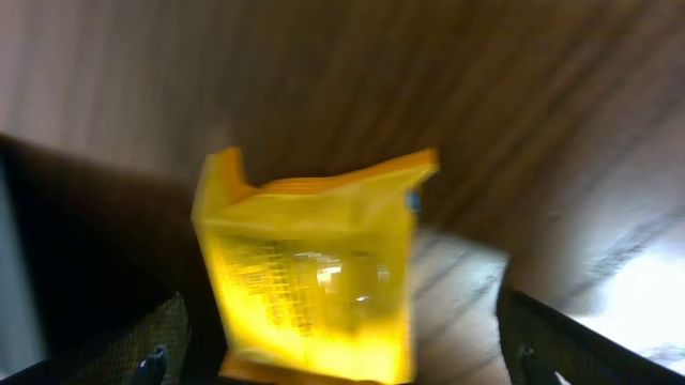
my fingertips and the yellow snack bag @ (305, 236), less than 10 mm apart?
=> No.
